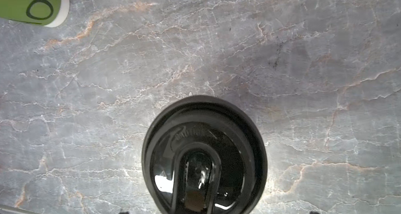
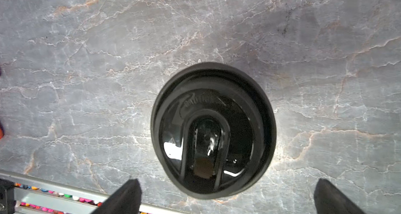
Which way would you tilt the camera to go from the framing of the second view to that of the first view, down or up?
Up
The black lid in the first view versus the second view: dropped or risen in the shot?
Dropped
